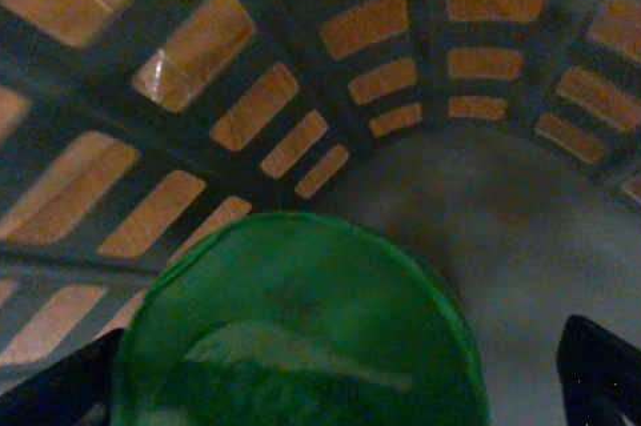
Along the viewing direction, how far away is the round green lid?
About 74 mm
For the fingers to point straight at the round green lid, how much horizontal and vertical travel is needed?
6 mm to the left, then 18 mm up
